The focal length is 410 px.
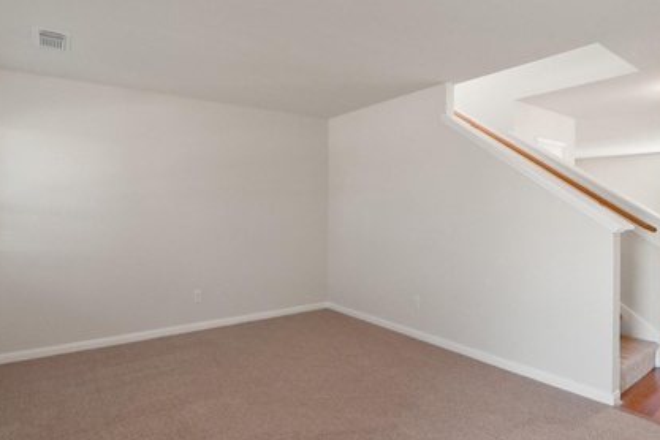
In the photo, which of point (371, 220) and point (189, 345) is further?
point (371, 220)

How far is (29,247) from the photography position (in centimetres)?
343

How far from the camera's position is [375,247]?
15.3 ft

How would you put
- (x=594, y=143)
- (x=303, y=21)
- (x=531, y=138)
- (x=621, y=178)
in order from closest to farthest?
(x=303, y=21) < (x=531, y=138) < (x=594, y=143) < (x=621, y=178)

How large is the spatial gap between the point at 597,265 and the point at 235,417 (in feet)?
8.63

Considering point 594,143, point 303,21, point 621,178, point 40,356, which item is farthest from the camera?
point 621,178

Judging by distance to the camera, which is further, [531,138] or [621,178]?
[621,178]

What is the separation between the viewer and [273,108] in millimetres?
4707

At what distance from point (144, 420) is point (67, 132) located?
255 centimetres

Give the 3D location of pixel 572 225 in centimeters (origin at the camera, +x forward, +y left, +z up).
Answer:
(308, -176, -3)

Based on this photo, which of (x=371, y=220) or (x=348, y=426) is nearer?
(x=348, y=426)

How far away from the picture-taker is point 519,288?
11.1 feet

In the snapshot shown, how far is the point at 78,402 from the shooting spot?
8.99ft

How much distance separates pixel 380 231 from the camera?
4.59 meters

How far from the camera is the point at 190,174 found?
426cm

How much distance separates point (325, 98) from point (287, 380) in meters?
2.76

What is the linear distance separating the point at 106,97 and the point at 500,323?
13.3 ft

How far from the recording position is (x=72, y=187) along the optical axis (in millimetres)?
3609

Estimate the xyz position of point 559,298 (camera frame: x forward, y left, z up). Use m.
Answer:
(3.16, -1.70, -0.57)

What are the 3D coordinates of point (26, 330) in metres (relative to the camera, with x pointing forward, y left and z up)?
(3.46, 2.57, -0.92)

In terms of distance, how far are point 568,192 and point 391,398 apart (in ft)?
6.46

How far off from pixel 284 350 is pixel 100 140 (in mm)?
2567

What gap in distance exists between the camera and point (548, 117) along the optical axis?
523 cm
